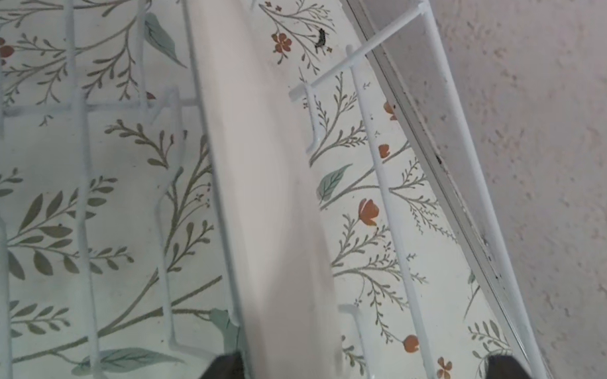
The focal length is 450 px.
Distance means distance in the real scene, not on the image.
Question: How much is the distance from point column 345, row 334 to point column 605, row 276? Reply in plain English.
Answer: Looks like 0.195 metres.

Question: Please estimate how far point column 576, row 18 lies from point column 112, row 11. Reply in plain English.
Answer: That's roughly 0.269 metres.

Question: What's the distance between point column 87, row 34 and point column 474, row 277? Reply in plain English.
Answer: Somewhere around 0.266 metres.

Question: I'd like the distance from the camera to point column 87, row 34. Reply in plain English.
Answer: I'd say 0.235 metres.

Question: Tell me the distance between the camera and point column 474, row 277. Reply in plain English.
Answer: It's about 0.298 metres away.

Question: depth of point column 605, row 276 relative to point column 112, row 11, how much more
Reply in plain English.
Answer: Close to 0.055 metres.

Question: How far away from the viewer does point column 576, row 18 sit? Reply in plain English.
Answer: It's roughly 0.246 metres from the lens.

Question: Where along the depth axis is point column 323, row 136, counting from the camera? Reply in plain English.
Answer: Its depth is about 0.276 metres.

